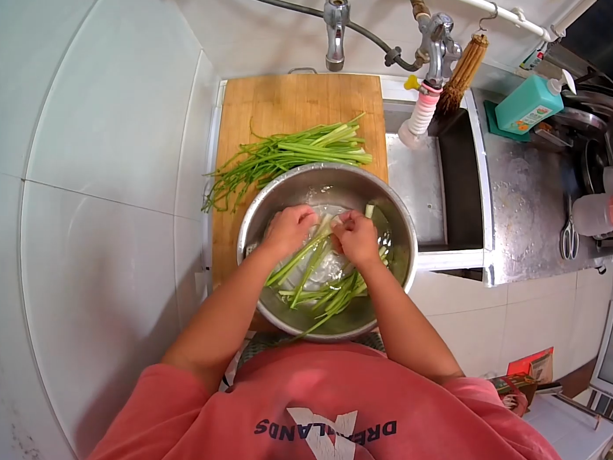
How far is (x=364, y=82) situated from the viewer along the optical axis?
21.09 inches

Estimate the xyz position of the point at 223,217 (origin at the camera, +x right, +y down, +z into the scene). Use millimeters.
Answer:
(-171, -25, 534)

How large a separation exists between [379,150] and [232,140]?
31.0 centimetres

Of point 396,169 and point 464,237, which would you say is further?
point 396,169

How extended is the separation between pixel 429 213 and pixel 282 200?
458mm

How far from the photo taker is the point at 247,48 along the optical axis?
47.6 cm

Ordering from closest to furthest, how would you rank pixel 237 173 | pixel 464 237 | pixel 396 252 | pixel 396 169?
pixel 396 252 < pixel 237 173 < pixel 464 237 < pixel 396 169

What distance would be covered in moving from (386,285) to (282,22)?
1.630ft

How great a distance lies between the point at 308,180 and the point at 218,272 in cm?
26.1

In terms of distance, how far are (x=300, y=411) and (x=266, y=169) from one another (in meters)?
0.408

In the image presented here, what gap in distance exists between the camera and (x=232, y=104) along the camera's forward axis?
546 millimetres

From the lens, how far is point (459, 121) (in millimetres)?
594

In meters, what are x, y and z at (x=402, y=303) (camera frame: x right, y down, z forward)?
(0.134, 0.104, 0.350)

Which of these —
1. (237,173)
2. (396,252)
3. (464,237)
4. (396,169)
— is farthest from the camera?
(396,169)

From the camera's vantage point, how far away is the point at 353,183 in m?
0.498

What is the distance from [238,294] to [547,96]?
703 millimetres

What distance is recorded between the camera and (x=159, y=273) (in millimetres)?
377

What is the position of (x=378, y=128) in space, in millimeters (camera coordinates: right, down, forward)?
(151, -215, 528)

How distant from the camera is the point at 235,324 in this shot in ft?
1.120

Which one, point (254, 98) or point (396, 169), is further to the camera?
point (396, 169)

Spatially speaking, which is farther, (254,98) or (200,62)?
(254,98)

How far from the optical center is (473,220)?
579 mm

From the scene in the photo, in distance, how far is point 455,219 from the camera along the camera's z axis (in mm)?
678
